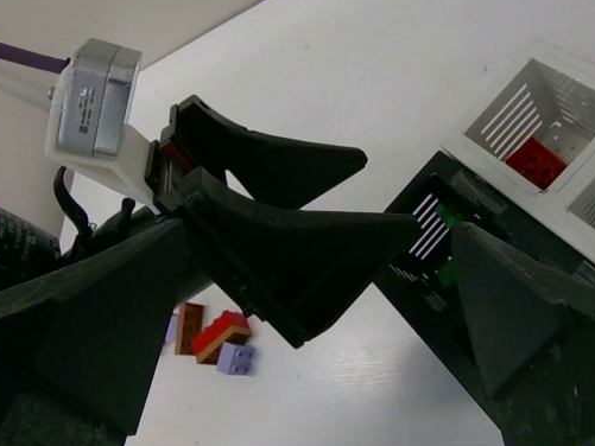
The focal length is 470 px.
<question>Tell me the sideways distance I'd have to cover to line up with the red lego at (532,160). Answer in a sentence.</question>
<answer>The side offset from the fingertips to the red lego at (532,160) works out to 17.2 cm to the right.</answer>
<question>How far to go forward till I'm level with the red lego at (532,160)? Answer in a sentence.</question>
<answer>The axial distance from the jaws to the red lego at (532,160) is 18.2 cm.</answer>
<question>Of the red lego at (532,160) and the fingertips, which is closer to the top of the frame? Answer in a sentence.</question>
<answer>The red lego at (532,160) is nearer the top of the frame than the fingertips.</answer>
